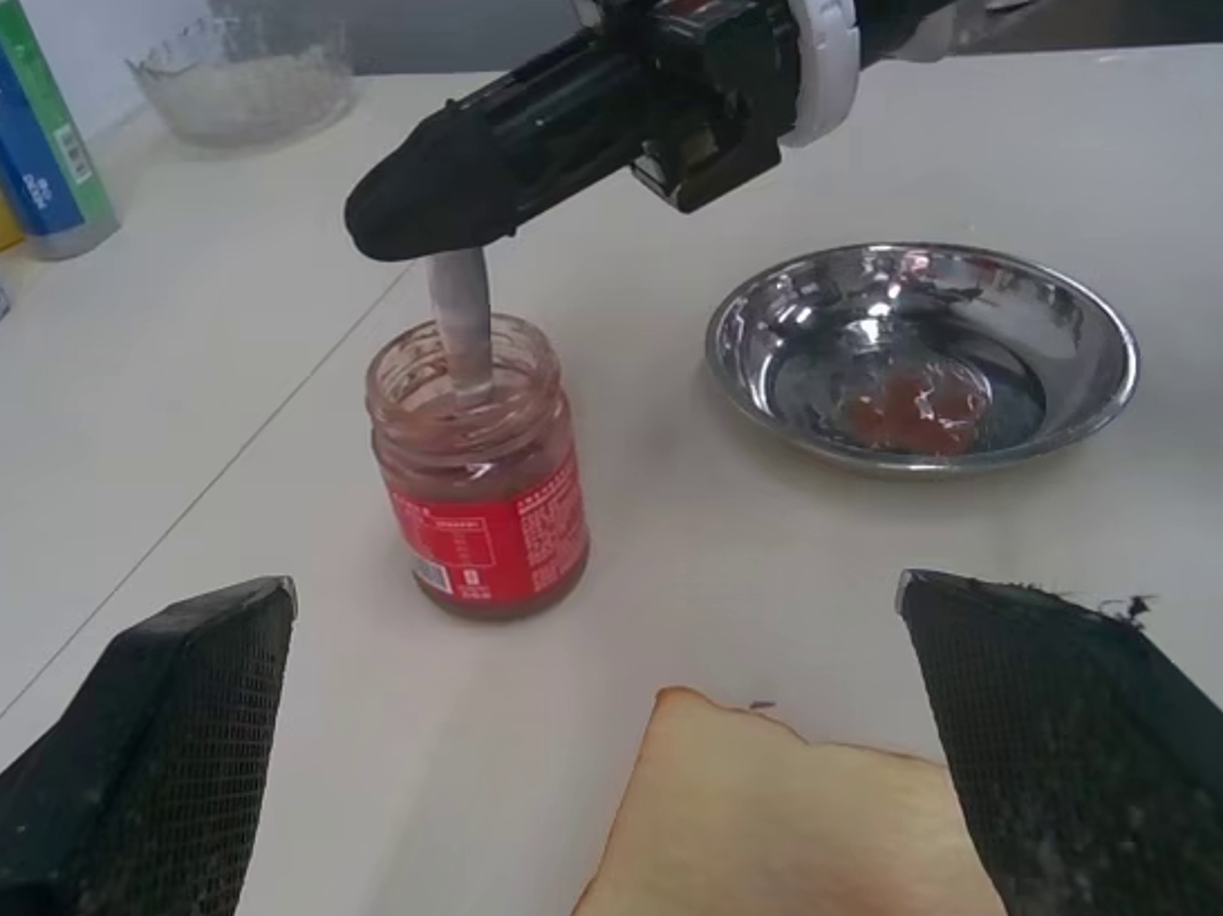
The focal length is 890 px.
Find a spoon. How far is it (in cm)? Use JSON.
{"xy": [464, 325], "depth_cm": 22.6}
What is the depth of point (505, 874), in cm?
21.3
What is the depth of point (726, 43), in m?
0.180
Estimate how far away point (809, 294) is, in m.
0.347
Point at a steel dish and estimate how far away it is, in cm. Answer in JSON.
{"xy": [733, 339], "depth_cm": 33.0}
